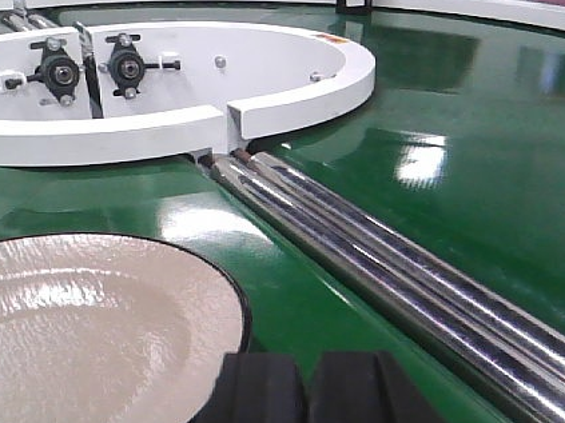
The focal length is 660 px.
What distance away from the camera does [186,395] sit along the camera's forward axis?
0.289 m

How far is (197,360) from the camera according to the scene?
0.310 meters

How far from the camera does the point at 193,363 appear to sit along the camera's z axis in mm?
310

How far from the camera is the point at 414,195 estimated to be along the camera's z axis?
0.567m

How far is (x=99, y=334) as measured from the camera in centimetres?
35.1

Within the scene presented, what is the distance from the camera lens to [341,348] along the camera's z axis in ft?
1.224

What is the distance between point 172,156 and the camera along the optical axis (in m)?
0.649

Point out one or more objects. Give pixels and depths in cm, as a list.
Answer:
- steel rollers [450, 314]: 40.4 cm

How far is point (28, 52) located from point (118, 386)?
2.786 ft

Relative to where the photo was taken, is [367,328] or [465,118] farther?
[465,118]

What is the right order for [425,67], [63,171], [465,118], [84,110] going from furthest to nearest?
[84,110] → [425,67] → [465,118] → [63,171]

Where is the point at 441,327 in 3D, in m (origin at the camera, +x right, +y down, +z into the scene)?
(0.096, 0.070, 0.393)

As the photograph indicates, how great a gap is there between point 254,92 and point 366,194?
0.594m

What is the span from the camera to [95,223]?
51.9 centimetres

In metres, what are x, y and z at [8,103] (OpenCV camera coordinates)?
(-0.413, -0.163, 1.019)

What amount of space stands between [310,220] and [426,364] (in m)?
0.185

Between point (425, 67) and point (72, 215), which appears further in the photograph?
point (425, 67)

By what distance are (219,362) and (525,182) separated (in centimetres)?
39.0
